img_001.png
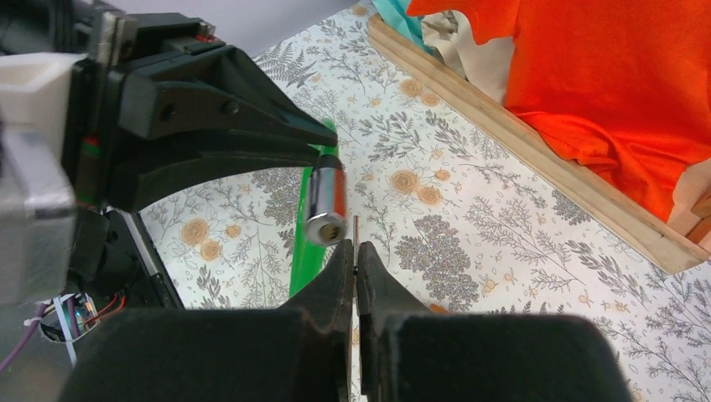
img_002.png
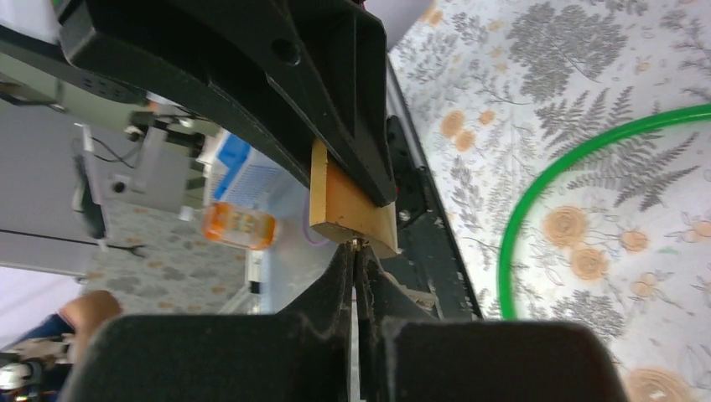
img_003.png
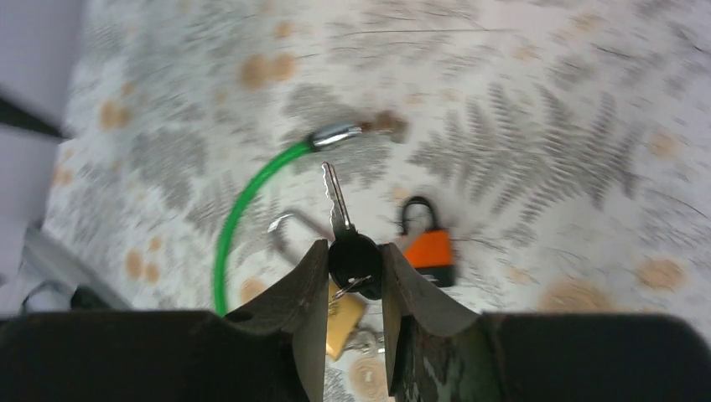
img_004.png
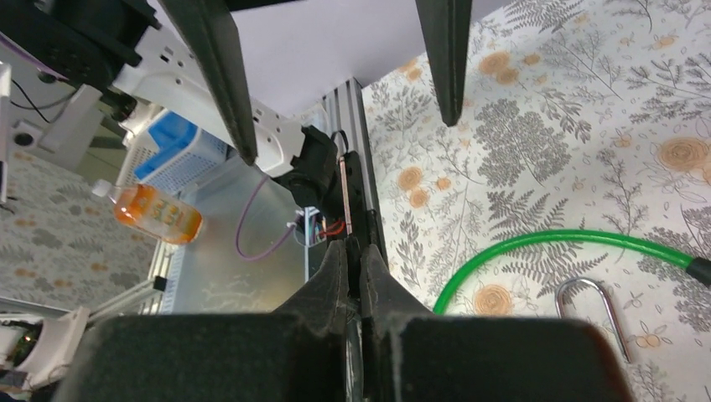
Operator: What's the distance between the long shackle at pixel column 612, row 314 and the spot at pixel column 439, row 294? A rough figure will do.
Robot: I get 165 millimeters.
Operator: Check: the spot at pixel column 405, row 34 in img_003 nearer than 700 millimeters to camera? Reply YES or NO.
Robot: YES
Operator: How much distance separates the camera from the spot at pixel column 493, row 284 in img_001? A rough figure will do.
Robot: Roughly 445 millimeters.
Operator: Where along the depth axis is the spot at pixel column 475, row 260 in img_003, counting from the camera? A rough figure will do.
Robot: The depth is 276 millimeters.
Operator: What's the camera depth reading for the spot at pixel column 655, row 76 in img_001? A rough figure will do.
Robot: It's roughly 394 millimeters from the lens.
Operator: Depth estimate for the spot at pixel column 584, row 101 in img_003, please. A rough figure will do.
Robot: 245 millimeters, roughly.
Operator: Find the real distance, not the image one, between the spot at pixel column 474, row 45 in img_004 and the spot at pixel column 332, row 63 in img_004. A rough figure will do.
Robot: ~272 millimeters
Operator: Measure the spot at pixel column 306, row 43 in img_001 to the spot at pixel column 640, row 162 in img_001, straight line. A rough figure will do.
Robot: ~561 millimeters
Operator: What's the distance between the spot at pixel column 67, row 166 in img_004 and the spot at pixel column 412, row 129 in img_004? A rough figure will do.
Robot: Looks like 2385 millimeters.
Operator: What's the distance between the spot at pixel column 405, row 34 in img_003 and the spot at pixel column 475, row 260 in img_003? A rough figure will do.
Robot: Around 196 millimeters.
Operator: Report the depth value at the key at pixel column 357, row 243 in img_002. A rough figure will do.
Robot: I'd say 140 millimeters.
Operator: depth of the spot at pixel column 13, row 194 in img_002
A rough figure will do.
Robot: I'd say 1743 millimeters.
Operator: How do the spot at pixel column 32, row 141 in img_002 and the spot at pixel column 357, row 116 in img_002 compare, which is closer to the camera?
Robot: That's the spot at pixel column 357, row 116 in img_002.
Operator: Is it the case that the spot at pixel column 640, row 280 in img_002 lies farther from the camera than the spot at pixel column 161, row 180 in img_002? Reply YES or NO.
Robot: NO
